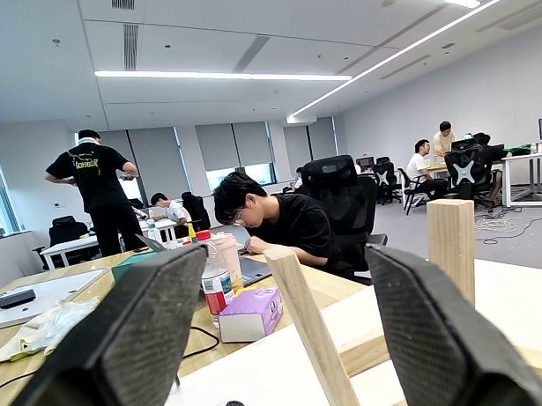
Query: Distance from the surface at (150, 301) to the surface at (43, 305)?
Result: 39.9 inches
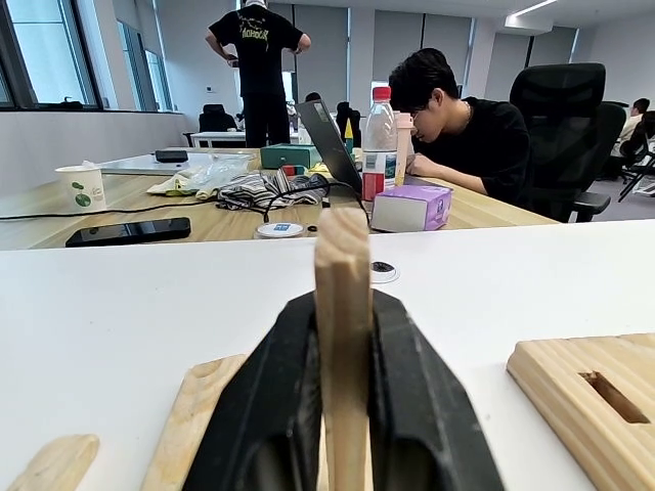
Query: Distance from the surface at (572, 457) to the surface at (246, 368)?
Result: 6.6 inches
